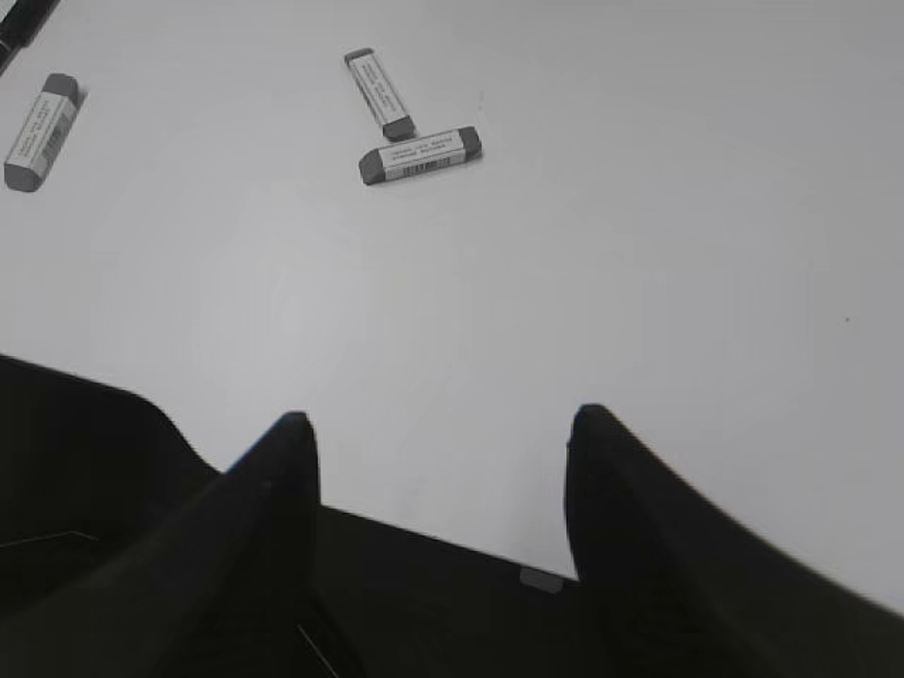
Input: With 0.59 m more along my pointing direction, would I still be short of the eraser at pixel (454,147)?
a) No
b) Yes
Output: a
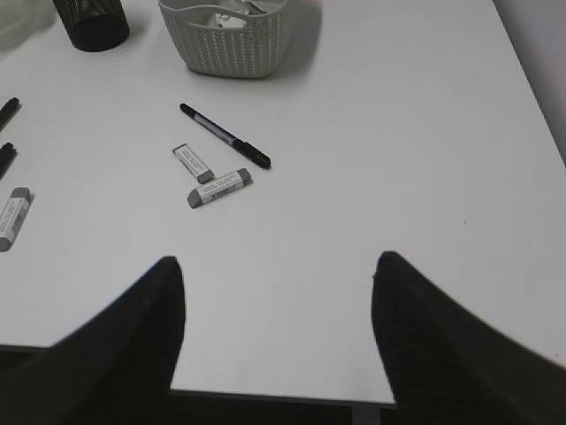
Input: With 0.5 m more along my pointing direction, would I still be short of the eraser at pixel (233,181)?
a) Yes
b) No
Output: b
